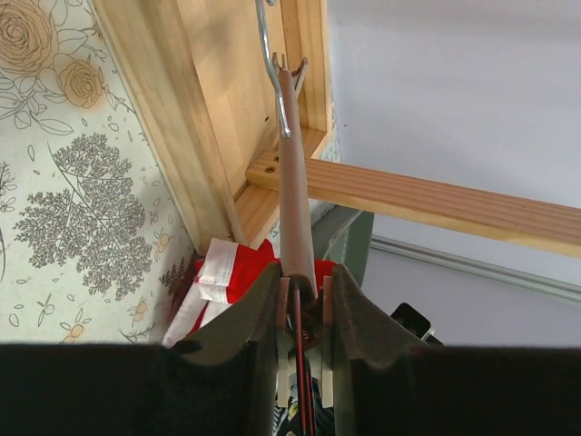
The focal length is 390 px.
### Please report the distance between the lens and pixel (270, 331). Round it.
10 cm

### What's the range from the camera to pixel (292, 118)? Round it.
20 cm

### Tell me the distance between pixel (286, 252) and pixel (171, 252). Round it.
23 cm

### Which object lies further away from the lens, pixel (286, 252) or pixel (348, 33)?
pixel (348, 33)

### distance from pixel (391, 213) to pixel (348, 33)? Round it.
33 cm

